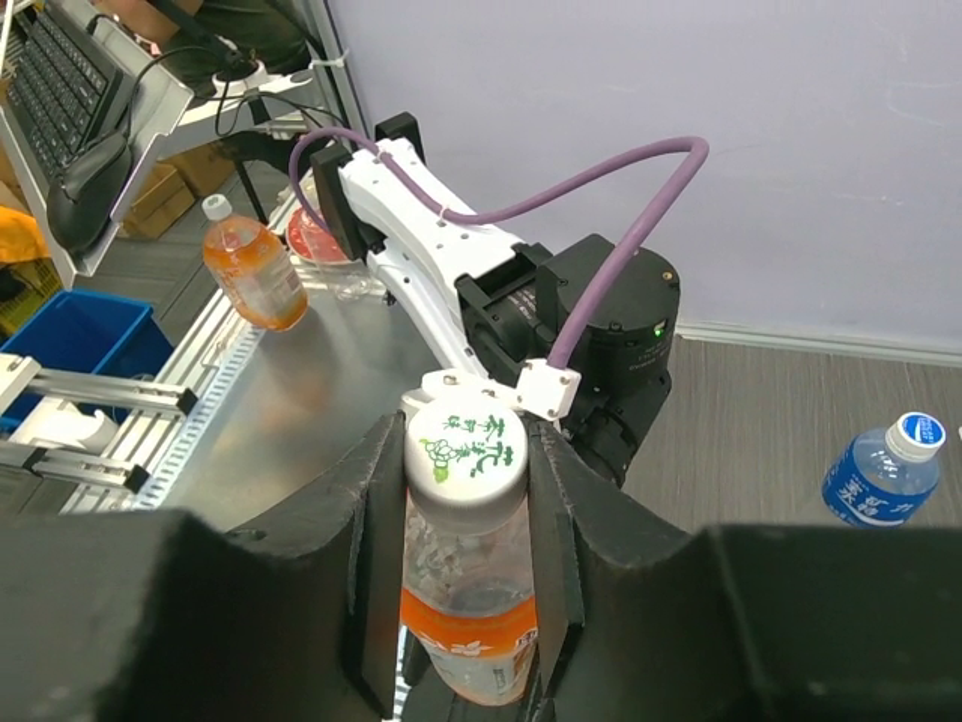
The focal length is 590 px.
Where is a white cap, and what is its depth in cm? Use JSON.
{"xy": [466, 444], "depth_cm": 13.9}
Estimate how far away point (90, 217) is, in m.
0.47
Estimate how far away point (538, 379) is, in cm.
21.5
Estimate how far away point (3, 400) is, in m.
0.79
